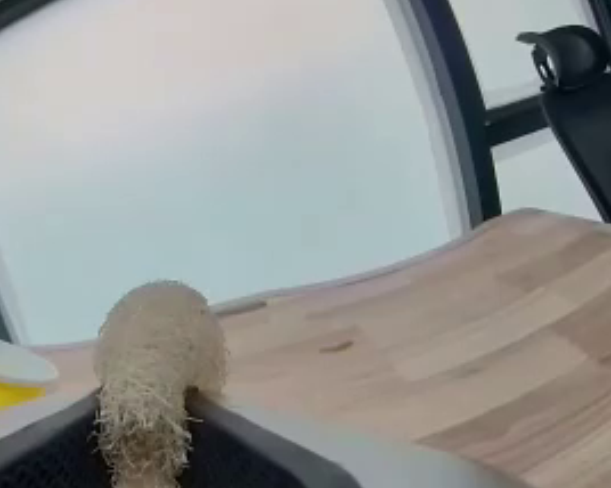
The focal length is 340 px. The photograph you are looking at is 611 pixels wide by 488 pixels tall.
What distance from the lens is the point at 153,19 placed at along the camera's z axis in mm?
804

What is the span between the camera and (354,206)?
1058 mm

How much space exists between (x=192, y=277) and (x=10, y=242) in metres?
0.640

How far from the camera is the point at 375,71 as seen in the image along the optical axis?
0.987m

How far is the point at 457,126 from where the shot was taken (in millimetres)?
998

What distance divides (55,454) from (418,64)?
116.9 cm

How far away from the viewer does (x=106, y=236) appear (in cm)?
90.8

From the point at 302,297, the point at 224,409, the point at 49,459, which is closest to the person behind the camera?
the point at 49,459

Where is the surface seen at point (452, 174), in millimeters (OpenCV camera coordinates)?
(451, -198, 1086)

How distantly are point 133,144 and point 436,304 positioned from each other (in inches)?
32.92

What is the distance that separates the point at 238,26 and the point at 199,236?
624 mm

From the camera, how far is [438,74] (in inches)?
38.08

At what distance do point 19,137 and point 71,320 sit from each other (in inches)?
25.36

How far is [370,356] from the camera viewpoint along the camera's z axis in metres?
0.453

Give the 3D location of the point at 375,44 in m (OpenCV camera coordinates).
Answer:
(0.237, -0.566, 0.971)

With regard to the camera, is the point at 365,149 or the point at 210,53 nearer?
the point at 210,53

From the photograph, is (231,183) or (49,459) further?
(231,183)

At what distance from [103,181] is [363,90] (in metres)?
0.811

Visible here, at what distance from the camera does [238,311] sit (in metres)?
0.663

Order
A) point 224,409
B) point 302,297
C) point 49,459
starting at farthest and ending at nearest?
1. point 302,297
2. point 224,409
3. point 49,459

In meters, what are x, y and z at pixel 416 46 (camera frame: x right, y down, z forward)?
(0.359, -0.555, 0.978)

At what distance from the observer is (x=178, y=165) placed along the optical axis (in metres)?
0.913

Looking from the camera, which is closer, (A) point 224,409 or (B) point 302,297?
(A) point 224,409
